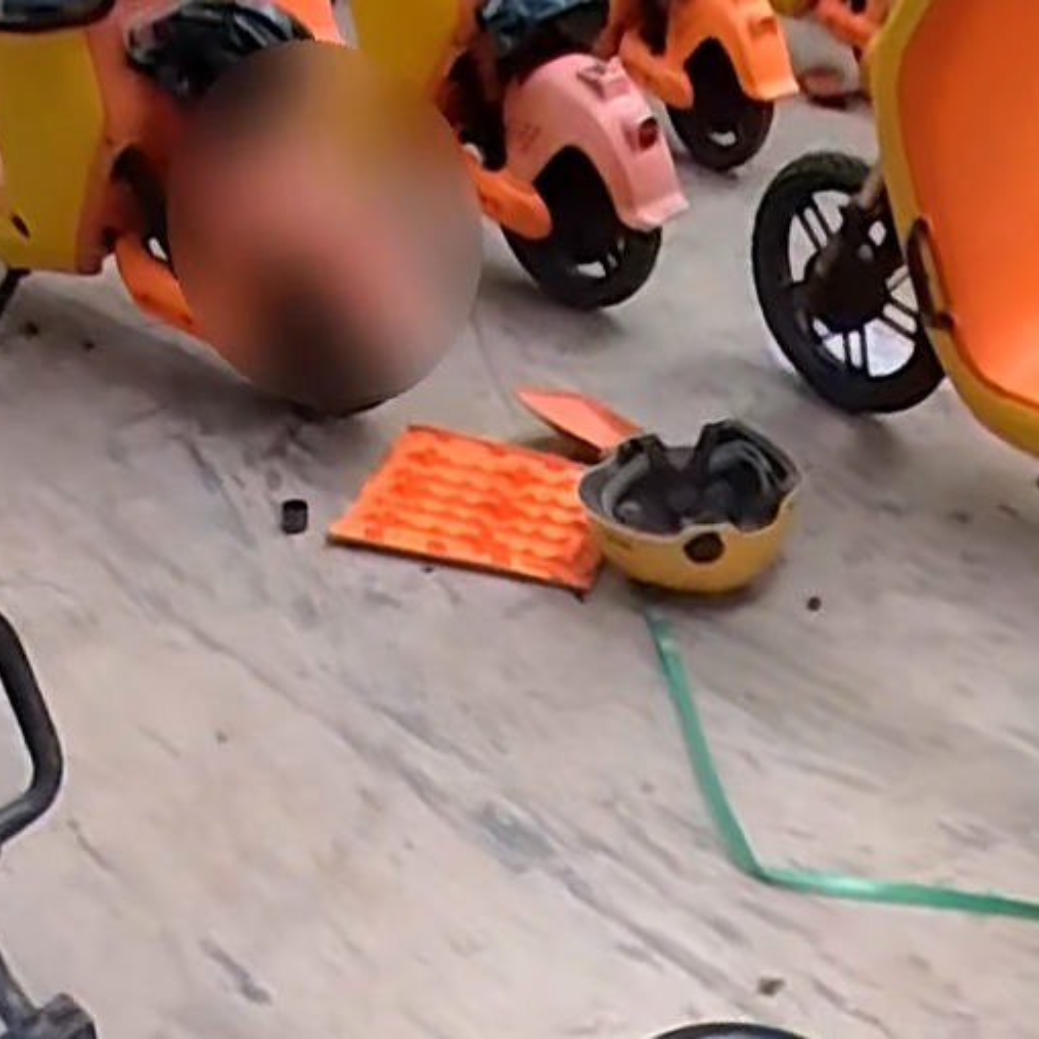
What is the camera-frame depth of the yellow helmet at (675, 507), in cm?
157.3
